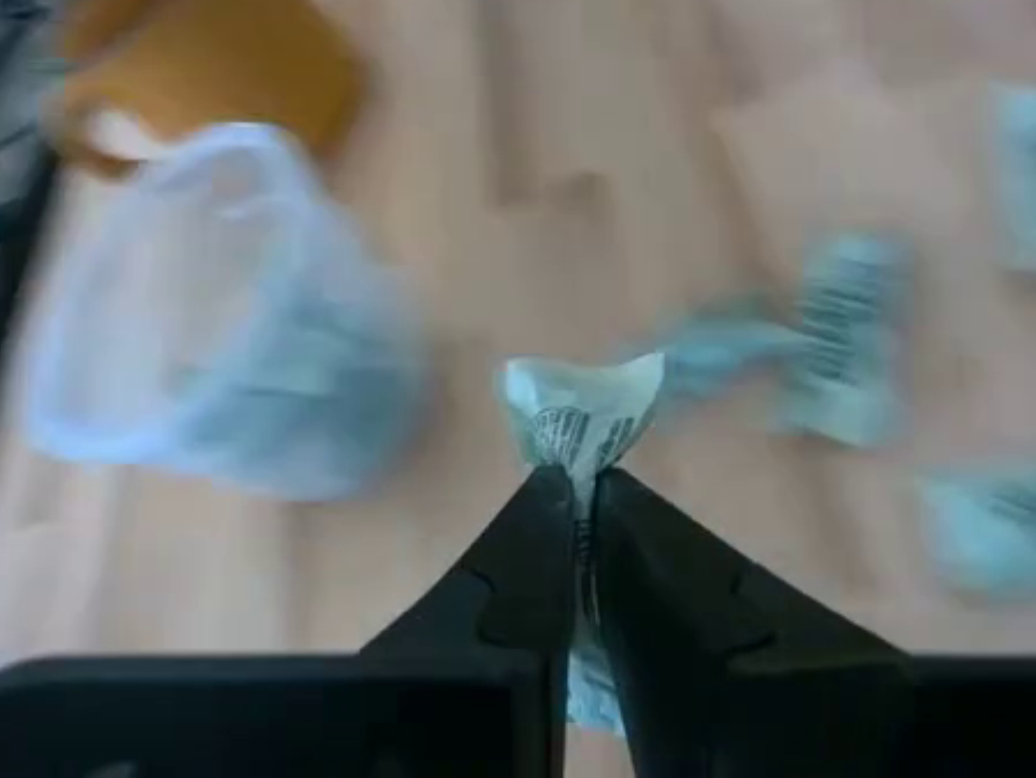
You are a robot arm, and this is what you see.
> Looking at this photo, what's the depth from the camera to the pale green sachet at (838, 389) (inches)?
Roughly 7.2 in.
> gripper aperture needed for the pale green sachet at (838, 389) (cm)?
The pale green sachet at (838, 389): about 2.4 cm.
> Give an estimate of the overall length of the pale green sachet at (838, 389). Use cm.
around 5.3 cm
